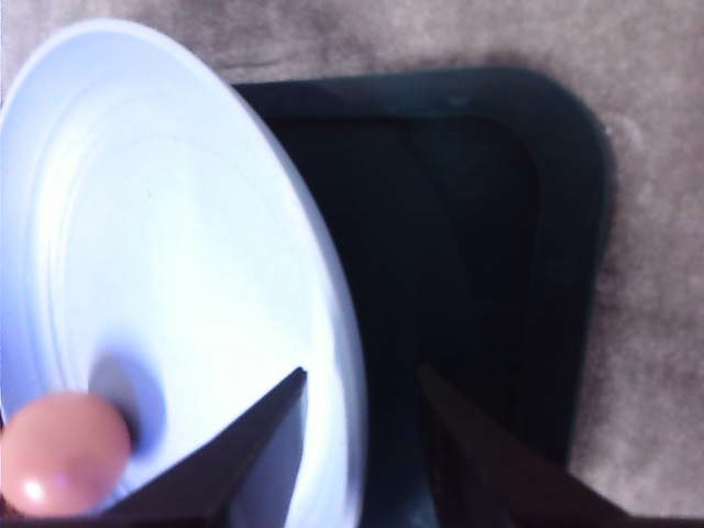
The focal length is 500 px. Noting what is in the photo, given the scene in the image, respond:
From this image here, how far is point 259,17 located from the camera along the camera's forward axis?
136mm

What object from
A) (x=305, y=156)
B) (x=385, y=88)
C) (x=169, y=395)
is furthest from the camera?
(x=169, y=395)

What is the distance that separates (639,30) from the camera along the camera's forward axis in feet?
0.292

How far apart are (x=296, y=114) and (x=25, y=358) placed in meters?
0.176

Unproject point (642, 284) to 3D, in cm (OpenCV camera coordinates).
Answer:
(5.3, 0.4, 9.5)

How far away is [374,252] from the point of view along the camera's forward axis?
124 millimetres

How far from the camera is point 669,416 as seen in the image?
0.313ft

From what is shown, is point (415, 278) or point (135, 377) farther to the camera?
point (135, 377)

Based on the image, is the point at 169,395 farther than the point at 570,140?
Yes

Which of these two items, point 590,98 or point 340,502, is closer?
point 590,98

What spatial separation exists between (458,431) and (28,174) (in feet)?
0.601

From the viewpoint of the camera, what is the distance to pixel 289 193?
0.102m

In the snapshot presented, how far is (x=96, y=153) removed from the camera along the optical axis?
0.176m

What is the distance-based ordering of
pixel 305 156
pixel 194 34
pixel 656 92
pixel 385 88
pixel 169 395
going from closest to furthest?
pixel 656 92 → pixel 385 88 → pixel 305 156 → pixel 194 34 → pixel 169 395

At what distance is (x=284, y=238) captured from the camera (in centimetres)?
13.5

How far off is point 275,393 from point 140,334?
99mm

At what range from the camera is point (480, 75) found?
0.098 metres

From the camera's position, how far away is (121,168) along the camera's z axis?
17.2cm

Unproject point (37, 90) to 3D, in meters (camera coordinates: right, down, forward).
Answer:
(-0.104, -0.055, 0.160)

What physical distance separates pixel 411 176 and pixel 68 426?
15.6 cm

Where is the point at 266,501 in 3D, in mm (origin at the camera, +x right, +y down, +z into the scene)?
(-16, 41, 85)

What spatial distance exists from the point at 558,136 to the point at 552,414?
5.6 cm
